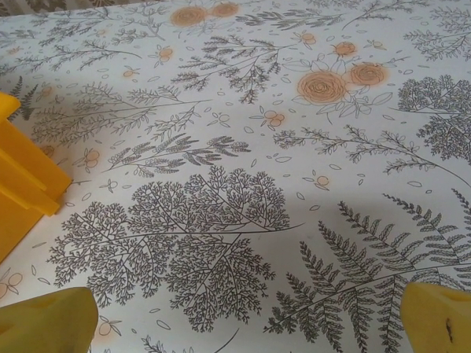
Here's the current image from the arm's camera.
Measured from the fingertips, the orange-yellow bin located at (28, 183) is 165 mm away.
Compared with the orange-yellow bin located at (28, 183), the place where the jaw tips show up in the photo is lower.
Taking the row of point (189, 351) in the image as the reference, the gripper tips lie above it.
